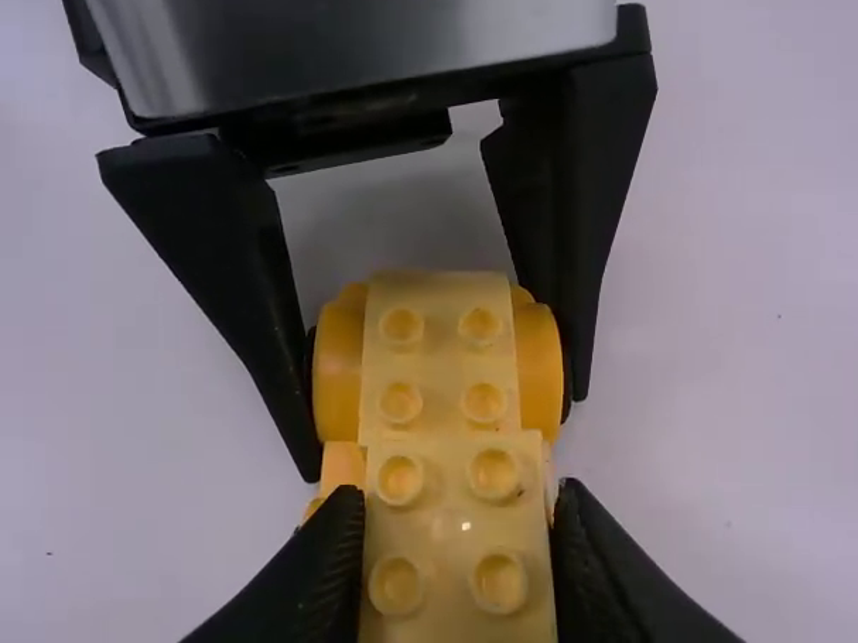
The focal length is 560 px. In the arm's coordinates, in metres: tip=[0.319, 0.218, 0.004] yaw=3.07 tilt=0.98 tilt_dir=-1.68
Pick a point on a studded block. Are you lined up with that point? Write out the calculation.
Studded block: pixel (462, 532)
Going straight down, the gripper lands at: (458, 513)
Error right in the image: about 0.000 m
Error up in the image: about -0.005 m
Image right, in the arm's axes = (cos(yaw), sin(yaw)) = (cos(3.07), sin(3.07)) = (-0.997, 0.072)
Image up, in the arm's axes = (-sin(yaw), cos(yaw)) = (-0.072, -0.997)
Move = error right * image right + error up * image up = 0.000 * (-0.997, 0.072) + (-0.005) * (-0.072, -0.997) = (0.000, 0.005) m
Goal = tip + move = (0.319, 0.218) + (0.000, 0.005) = (0.319, 0.223) m
Distance to move = sqrt(0.000^2 + 0.005^2) = 0.005 m
Lined up (within 0.02 m)? 0.005 < 0.02, so yes
